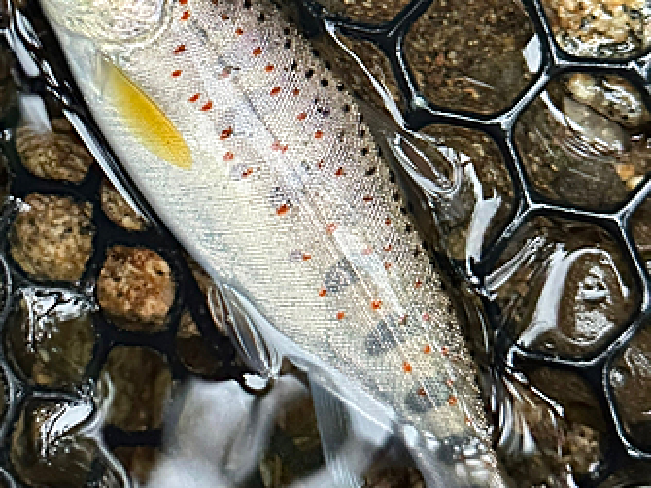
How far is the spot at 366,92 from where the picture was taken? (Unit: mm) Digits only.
295
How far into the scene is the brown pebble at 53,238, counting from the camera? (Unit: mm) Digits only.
295
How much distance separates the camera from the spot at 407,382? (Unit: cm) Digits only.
28.0
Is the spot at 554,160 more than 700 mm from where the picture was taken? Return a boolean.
false
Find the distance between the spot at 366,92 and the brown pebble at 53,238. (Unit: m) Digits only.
0.087
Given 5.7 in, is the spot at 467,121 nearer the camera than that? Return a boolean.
false
